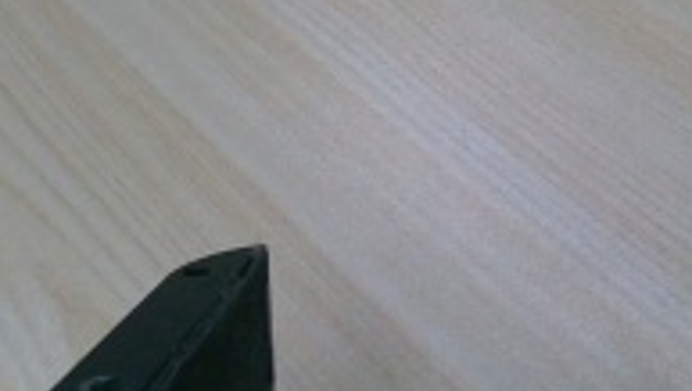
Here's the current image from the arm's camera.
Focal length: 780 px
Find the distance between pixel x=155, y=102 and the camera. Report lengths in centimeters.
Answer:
I'd say 16.8 cm.
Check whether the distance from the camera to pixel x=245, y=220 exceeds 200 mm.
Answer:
no
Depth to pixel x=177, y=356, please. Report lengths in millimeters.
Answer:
Close to 71 mm.
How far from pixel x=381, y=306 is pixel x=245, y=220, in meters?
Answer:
The distance is about 0.032 m.
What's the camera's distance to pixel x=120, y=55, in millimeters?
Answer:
That's 177 mm.
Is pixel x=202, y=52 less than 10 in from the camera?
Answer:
yes
